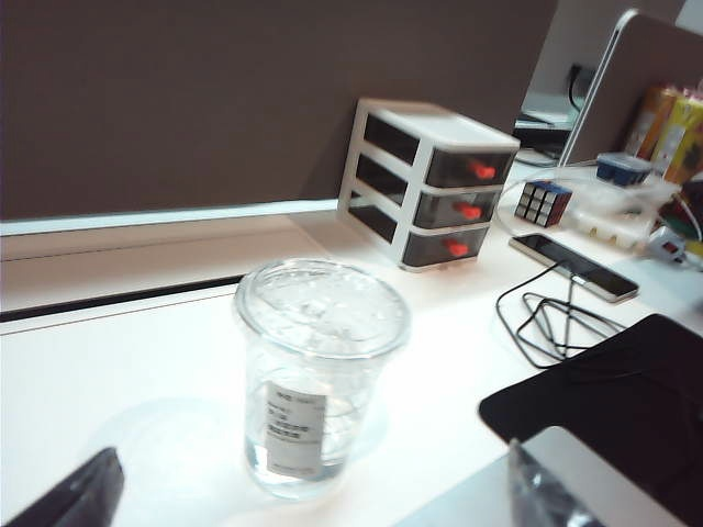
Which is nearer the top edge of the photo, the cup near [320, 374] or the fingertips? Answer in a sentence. The cup near [320, 374] is closer to the top edge than the fingertips.
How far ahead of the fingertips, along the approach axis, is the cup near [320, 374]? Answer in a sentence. The along-axis distance from the fingertips to the cup near [320, 374] works out to 118mm.
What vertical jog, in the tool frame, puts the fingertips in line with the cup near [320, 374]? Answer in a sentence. For the arm to point straight at the cup near [320, 374], its up/down shift in the gripper's frame is 83mm down.
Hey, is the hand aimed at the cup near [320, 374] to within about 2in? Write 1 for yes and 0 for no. 0
